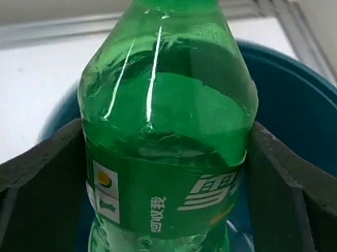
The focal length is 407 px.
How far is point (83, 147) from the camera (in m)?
0.132
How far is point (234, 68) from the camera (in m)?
0.123
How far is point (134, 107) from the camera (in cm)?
11.4
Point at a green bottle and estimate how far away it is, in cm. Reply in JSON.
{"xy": [168, 132], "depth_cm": 11.4}
